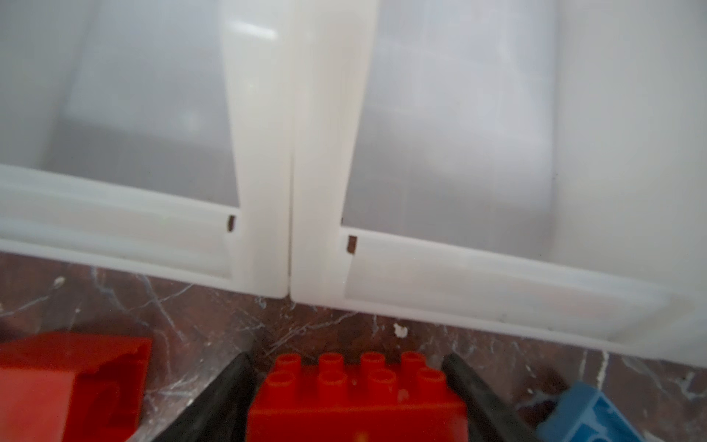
Estimate the distance from the camera to point (540, 70). [centimetres] No need to be exact. Answer: 12
Would you say point (245, 327) sits under 6.4 cm away from the camera? Reply YES or NO. Answer: NO
Compare point (524, 207) with point (322, 371): which one is closer to the camera? Answer: point (322, 371)
distance camera point (113, 204)
[centimetres] No need to be exact. Answer: 6
For this image, determine the depth of point (319, 399). [centimetres] No need to be exact. Answer: 7
What's the distance from my viewpoint to point (485, 123)? [centimetres] No need to be exact. Answer: 12
How far is point (113, 204) located from point (322, 371)? [centimetres] No need to be exact. Answer: 8
Estimate the real-world distance between point (319, 399) and point (245, 327). [centimetres] No need to be exact. Answer: 4
